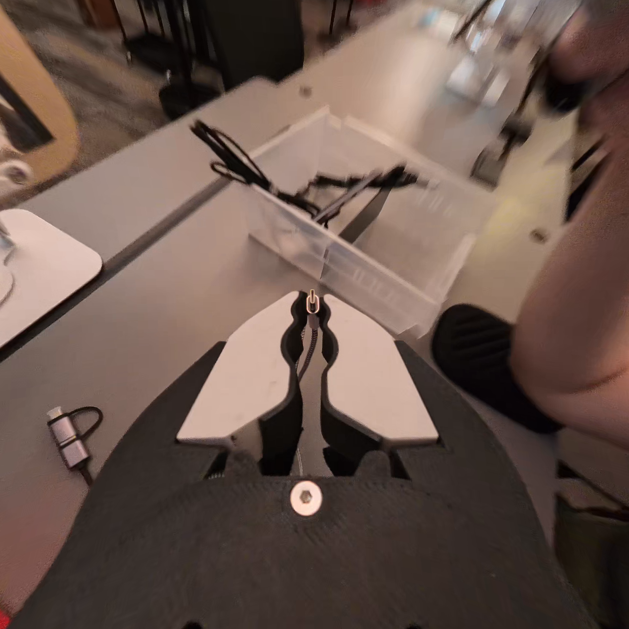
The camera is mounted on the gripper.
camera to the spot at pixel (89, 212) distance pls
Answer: Roughly 14.5 in
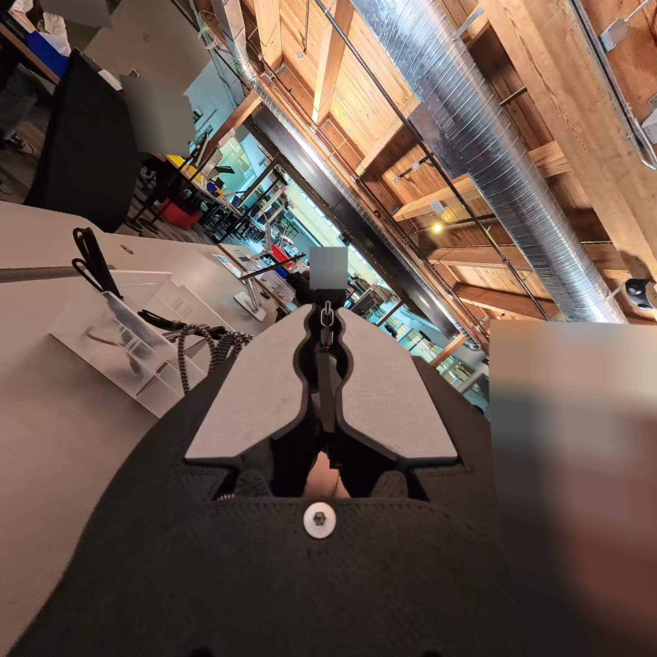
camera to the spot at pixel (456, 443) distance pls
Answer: Roughly 2.6 in
